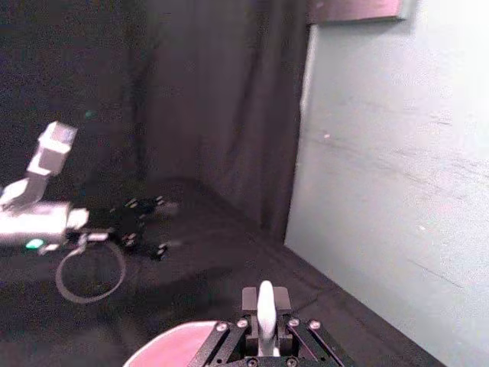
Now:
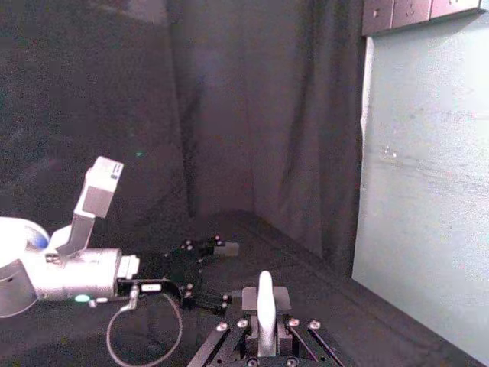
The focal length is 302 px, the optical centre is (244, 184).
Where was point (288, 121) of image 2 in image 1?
[237, 96]
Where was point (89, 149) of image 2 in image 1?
[36, 106]
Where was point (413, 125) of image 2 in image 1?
[343, 110]
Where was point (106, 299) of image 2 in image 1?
[56, 246]
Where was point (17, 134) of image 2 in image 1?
out of view
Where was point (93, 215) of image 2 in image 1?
[46, 173]
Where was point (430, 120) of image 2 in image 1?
[356, 108]
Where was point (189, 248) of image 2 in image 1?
[134, 205]
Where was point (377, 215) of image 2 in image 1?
[308, 187]
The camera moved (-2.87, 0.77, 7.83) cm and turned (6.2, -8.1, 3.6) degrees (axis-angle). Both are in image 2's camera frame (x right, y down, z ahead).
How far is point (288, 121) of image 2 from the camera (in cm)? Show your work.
Same point in image 1: (237, 96)
Lens distortion: small
Without the rotation = (237, 96) rotated by (-6.2, 8.1, -3.6) degrees = (275, 129)
Shift in x = 275 - 288 = -13 px
Pixels from centre = 275 - 244 = 31 px
Depth = (focal length × move right - pixels from centre × move ahead) / shift = (302 × (-2.87) - 31 × 7.83) / (-13) = (-866.74 - 242.73) / (-13) = -1109.47 / (-13) = 85.3 cm
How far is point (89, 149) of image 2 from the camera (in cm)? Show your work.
Same point in image 1: (36, 106)
Lens distortion: small
Without the rotation = (36, 106) rotated by (-6.2, 8.1, -3.6) degrees = (94, 155)
Shift in y = 155 - 149 = 6 px, too small to triangulate
Depth ≈ 70.9 cm
